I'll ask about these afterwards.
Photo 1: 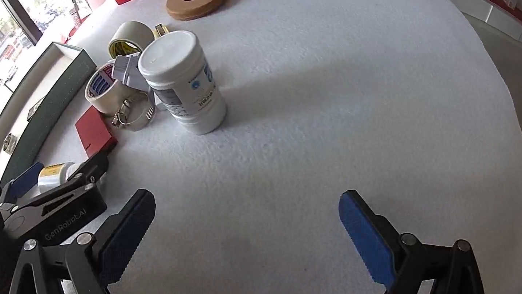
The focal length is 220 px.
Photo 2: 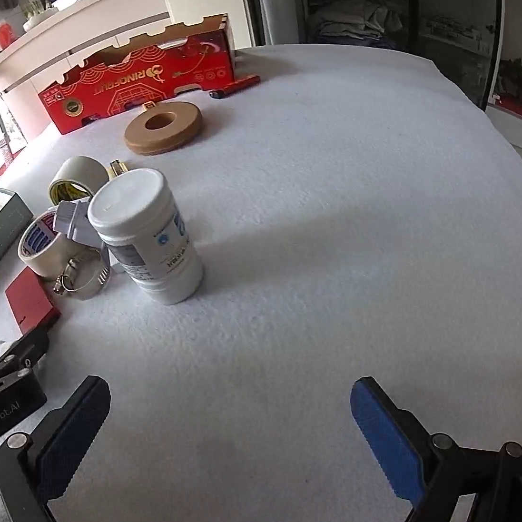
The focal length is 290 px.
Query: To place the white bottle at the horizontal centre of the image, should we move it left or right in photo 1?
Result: right
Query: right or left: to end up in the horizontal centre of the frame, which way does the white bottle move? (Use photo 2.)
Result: right
